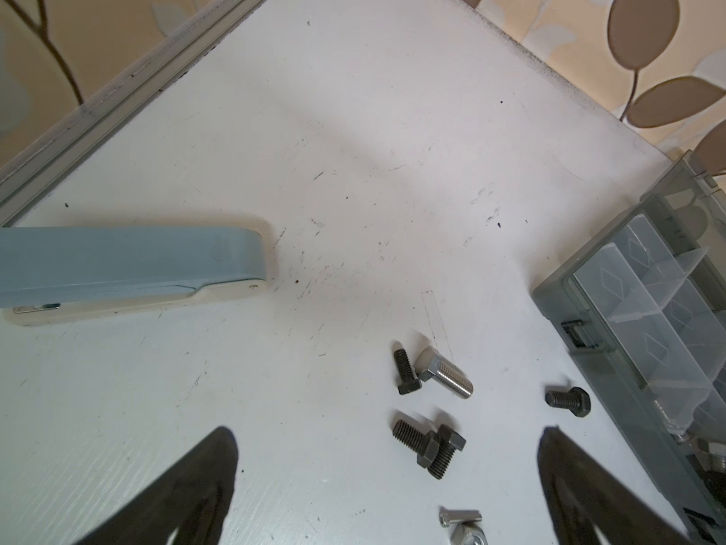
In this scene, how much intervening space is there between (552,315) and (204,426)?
0.310 metres

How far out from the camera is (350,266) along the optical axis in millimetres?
270

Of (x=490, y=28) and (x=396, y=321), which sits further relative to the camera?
(x=490, y=28)

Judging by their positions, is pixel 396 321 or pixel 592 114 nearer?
pixel 396 321

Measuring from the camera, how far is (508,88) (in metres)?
0.380

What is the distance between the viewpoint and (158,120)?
0.273m

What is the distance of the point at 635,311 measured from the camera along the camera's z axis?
0.272 meters

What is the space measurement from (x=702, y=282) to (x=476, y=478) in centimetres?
34.4

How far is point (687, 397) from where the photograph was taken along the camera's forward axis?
0.250 meters

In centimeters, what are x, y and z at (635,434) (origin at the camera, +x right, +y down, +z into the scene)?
(25.7, 14.2, 26.2)

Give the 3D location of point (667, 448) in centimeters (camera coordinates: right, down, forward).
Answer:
(26.4, 14.2, 24.0)

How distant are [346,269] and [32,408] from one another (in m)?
0.214

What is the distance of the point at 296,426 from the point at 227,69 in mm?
304

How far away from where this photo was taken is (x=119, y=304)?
0.216 m

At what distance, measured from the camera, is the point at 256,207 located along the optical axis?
0.268m

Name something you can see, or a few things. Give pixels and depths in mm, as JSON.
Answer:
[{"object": "silver bolt", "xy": [444, 377], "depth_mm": 245}, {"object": "blue stapler", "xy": [110, 264], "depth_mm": 181}, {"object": "short black bolt", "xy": [407, 373], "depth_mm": 245}]

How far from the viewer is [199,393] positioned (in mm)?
223

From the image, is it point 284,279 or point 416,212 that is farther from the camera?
point 416,212
